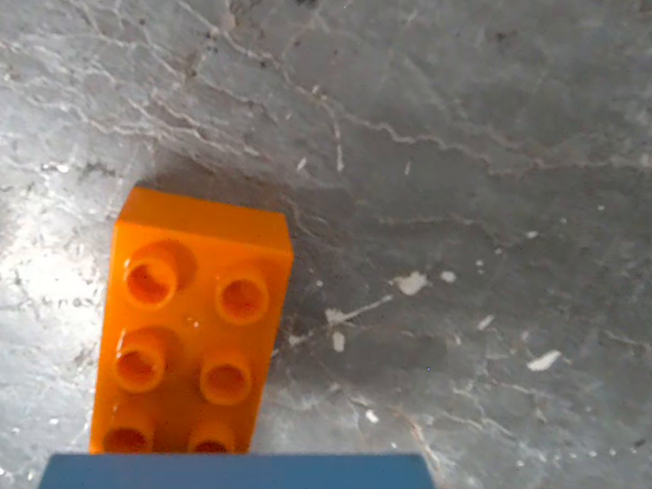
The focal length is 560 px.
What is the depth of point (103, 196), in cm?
11.4
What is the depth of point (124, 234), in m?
0.10
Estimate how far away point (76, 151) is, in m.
0.11
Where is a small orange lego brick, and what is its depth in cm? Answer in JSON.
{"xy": [201, 258], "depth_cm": 9.8}
